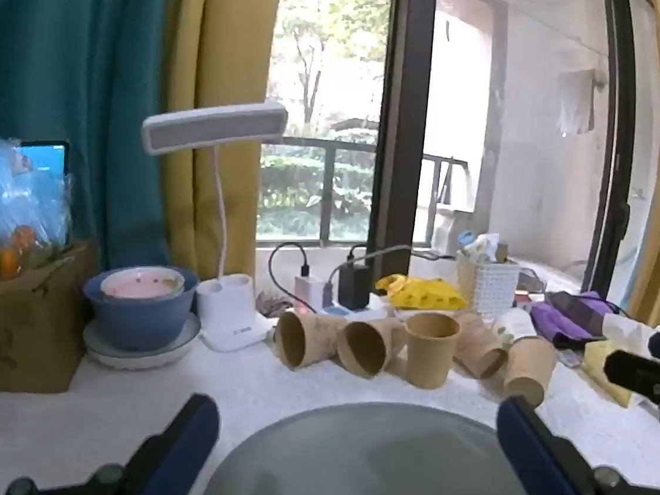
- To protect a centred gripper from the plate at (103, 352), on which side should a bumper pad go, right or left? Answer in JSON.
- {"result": "left"}
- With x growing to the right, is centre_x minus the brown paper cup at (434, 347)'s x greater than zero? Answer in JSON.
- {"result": "no"}
